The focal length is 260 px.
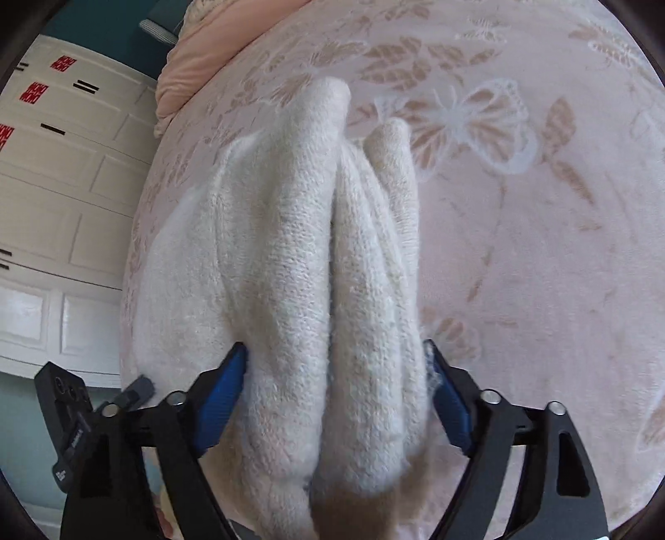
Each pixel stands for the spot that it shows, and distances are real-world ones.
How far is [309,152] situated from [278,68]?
1.117ft

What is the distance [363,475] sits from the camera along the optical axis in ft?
0.263

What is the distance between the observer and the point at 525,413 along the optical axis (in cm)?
6.3

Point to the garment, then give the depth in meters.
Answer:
(316, 258), 0.095 meters

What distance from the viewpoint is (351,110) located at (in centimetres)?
17.8

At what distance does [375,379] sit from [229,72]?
73.0 cm

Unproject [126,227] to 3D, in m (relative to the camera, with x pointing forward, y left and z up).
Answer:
(0.990, 1.067, 0.268)

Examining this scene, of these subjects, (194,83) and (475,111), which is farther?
(194,83)

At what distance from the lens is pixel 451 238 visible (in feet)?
0.388

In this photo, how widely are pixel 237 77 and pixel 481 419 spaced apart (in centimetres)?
63.9

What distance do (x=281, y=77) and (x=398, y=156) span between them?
28.7 cm

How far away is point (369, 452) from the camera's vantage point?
0.268ft

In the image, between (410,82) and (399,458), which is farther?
(410,82)

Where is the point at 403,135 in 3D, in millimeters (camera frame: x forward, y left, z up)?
(124, -39, 80)

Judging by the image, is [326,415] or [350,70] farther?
[350,70]

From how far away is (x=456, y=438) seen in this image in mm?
66

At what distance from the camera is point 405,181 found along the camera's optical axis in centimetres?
11.5

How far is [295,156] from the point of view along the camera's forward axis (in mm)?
99
